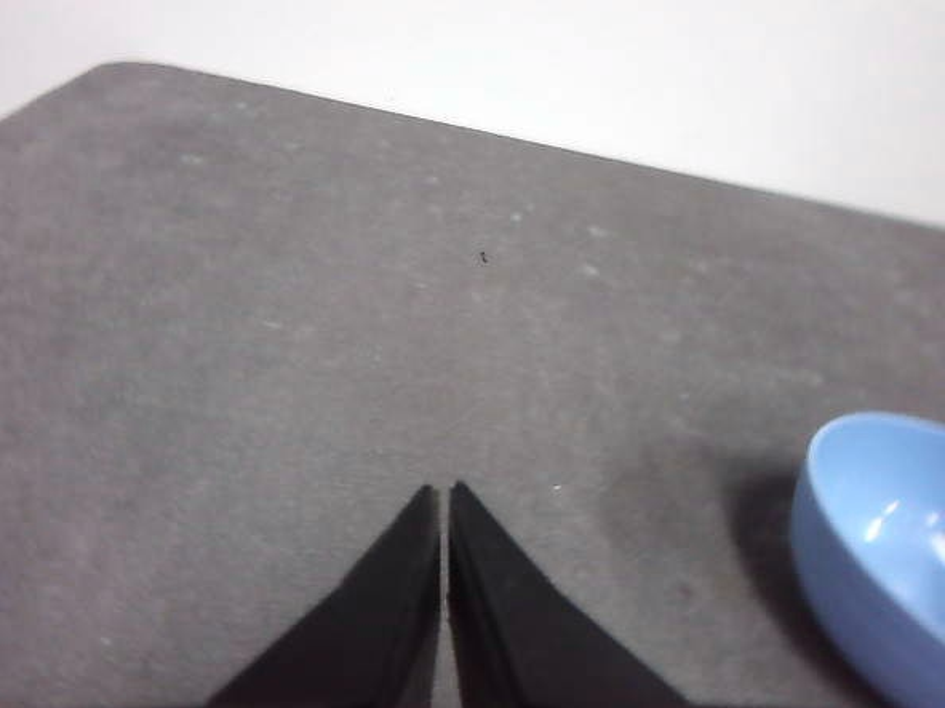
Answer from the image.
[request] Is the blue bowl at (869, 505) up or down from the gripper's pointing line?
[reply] down
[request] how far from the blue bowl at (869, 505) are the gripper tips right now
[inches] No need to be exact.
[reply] roughly 10 in
